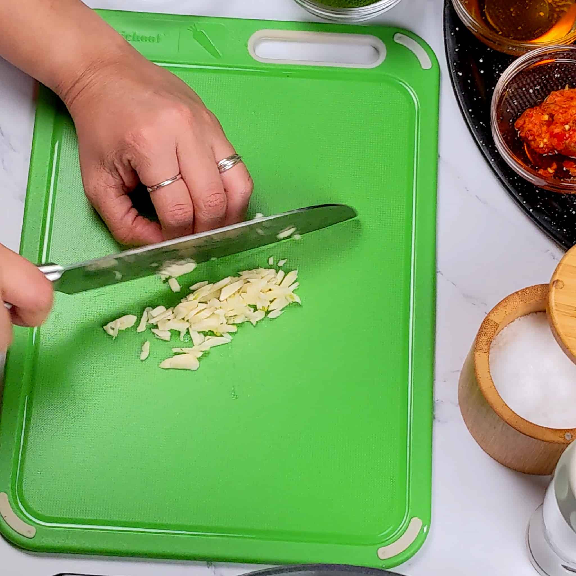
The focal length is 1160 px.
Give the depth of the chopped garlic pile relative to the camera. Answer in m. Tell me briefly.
0.727 metres from the camera.
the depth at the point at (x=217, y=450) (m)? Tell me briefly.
0.713 metres.
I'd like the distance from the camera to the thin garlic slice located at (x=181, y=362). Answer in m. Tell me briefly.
Depth: 0.720 metres.
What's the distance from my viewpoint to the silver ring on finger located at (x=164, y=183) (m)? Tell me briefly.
0.692 metres or so.
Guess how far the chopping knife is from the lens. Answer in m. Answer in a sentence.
The depth is 0.707 metres.
